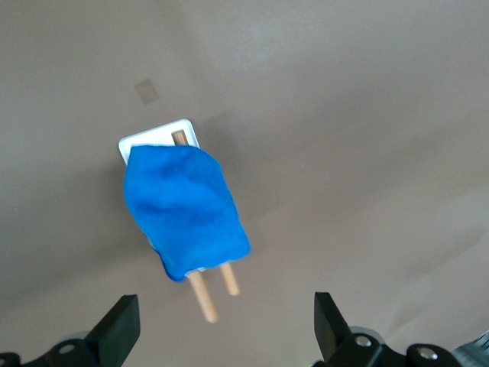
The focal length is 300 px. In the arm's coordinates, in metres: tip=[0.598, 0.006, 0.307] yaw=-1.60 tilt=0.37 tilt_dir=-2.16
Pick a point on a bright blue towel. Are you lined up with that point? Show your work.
Bright blue towel: pixel (179, 199)
Spot straight below the gripper: (189, 206)
Gap right in the image ≈ -0.009 m
Gap up in the image ≈ 0.008 m
Image right, in the arm's axes = (cos(yaw), sin(yaw)) = (cos(-1.60), sin(-1.60)) = (-0.029, -1.000)
Image up, in the arm's axes = (-sin(yaw), cos(yaw)) = (1.000, -0.029)
Move = gap right · image right + gap up · image up = -0.009 · (-0.029, -1.000) + 0.008 · (1.000, -0.029) = (0.008, 0.009) m
Goal = tip + move = (0.598, 0.006) + (0.008, 0.009) = (0.606, 0.015) m
Length of the move = √(0.008² + 0.009²) = 0.012 m
Lined up (within 0.02 m)? 0.012 < 0.02, so yes
